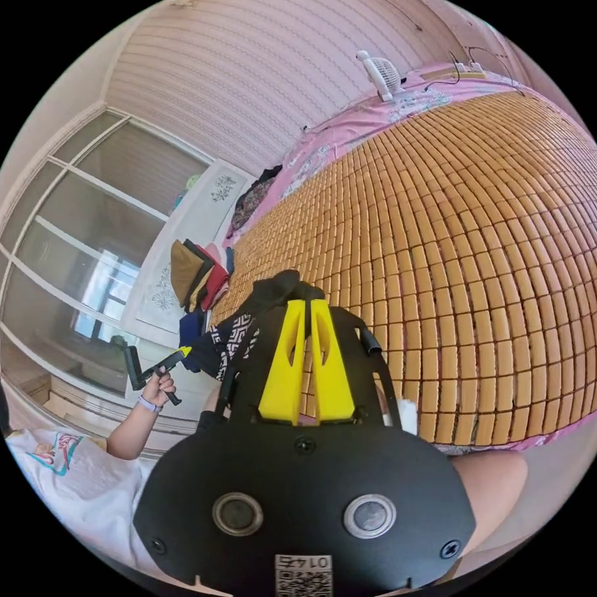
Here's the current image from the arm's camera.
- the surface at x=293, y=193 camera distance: 77.4 cm
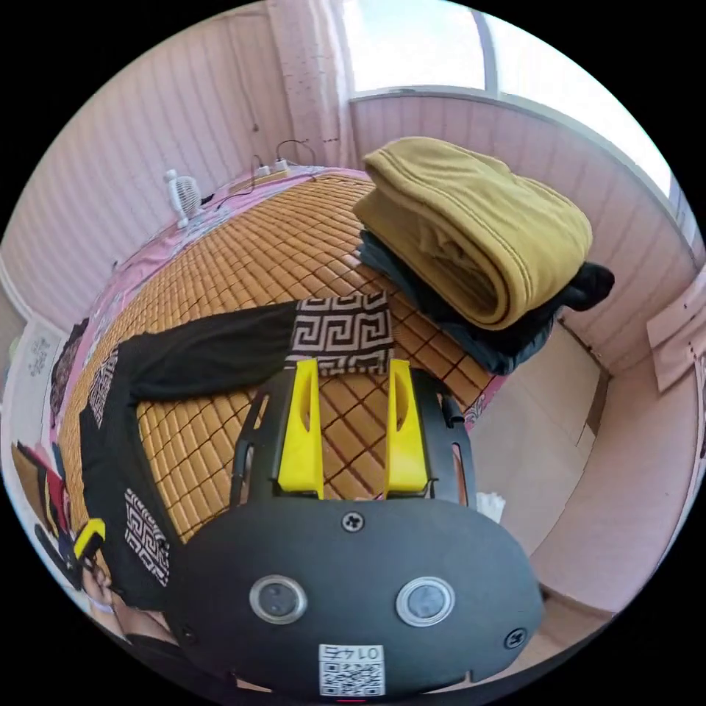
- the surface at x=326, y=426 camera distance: 20.5 cm
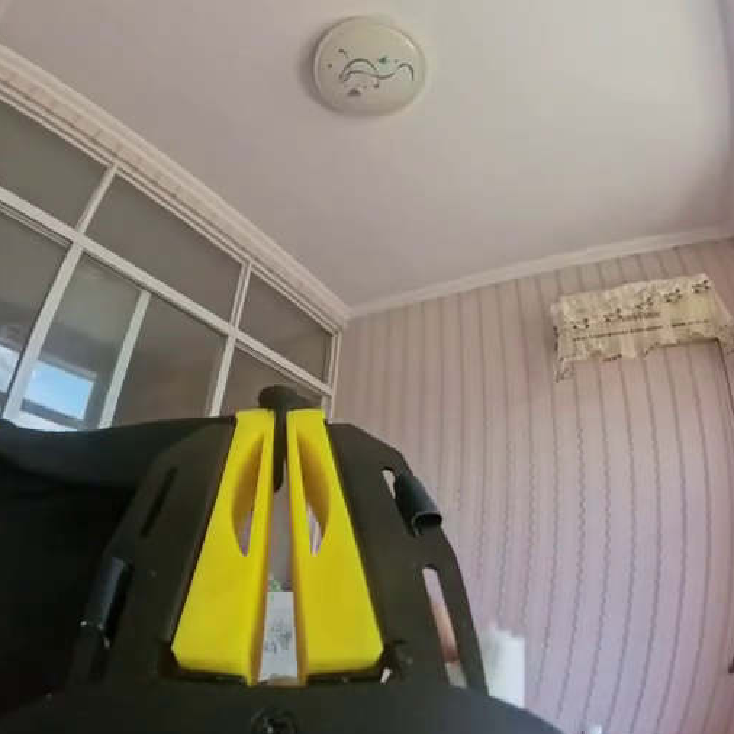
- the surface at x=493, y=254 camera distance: 248.0 cm
